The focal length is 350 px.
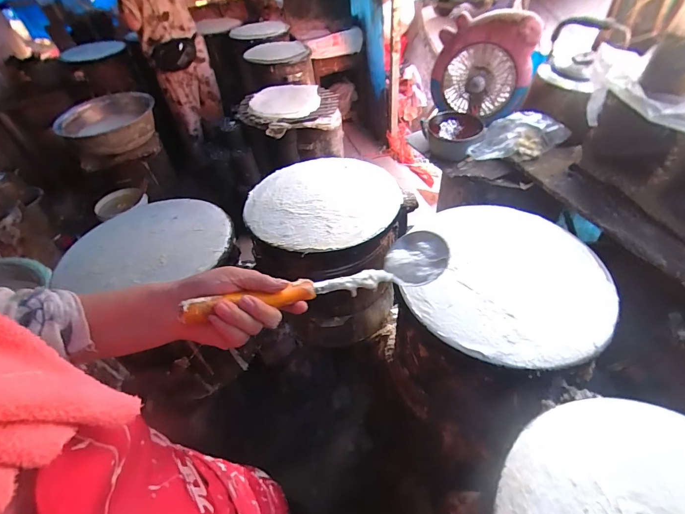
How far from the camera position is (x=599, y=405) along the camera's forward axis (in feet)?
1.592

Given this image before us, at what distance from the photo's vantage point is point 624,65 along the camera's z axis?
2.285 ft

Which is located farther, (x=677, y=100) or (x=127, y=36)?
(x=127, y=36)

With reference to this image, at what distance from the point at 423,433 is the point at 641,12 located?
4.371 feet

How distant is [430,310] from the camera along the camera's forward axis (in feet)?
2.003

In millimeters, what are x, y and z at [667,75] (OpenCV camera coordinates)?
(602, -337, 632)

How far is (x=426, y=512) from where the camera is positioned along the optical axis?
1.095 m

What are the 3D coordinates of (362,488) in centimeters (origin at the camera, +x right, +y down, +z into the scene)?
(6.8, 76.9, 119.2)

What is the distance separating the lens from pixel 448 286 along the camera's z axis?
2.071 feet

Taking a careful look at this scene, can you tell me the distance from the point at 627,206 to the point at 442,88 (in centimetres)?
55.6

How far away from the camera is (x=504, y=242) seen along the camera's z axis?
706 millimetres

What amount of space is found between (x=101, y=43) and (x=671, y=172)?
273.7 centimetres

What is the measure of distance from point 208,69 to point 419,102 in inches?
57.83

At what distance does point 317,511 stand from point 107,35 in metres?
2.712

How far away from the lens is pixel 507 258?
673mm

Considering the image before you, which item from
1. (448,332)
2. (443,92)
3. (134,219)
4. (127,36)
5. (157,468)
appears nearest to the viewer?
(157,468)

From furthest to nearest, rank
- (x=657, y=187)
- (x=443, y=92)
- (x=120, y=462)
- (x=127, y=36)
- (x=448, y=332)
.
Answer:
1. (x=127, y=36)
2. (x=443, y=92)
3. (x=657, y=187)
4. (x=448, y=332)
5. (x=120, y=462)

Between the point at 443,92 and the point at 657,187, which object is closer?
the point at 657,187

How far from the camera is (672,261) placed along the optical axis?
2.076ft

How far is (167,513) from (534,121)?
3.276 ft

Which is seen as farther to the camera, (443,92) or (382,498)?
(382,498)

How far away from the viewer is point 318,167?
98.5 cm

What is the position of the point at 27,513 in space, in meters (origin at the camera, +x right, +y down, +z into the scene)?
(-0.153, 0.124, 0.178)
